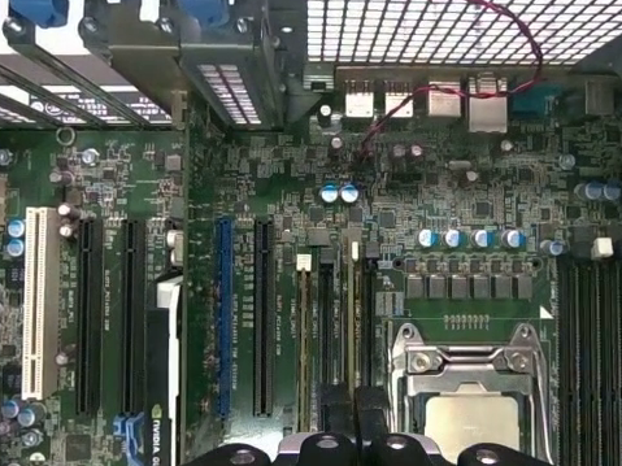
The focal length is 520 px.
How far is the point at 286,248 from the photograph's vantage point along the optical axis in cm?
24.5

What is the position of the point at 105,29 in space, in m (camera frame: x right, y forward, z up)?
(-0.055, 0.136, 0.055)

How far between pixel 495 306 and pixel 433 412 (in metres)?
0.057

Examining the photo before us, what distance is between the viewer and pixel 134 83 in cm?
16.3

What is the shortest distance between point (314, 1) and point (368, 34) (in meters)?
0.032

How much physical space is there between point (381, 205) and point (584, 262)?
0.100 metres

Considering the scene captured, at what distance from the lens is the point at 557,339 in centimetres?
24.5

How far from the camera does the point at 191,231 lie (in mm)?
177

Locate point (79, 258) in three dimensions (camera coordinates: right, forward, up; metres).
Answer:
(-0.106, 0.238, -0.012)

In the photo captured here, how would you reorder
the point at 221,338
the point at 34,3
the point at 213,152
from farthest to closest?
1. the point at 221,338
2. the point at 213,152
3. the point at 34,3

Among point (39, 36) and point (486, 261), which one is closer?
point (39, 36)

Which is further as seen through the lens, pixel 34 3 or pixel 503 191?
pixel 503 191

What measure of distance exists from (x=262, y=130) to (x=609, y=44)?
0.149 meters

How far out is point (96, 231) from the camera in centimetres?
23.9

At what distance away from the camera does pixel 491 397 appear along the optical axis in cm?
23.8

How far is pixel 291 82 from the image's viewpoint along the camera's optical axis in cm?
23.0

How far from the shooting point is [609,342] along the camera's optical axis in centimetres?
24.1

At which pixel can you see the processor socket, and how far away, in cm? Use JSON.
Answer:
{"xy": [464, 400], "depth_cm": 23.8}
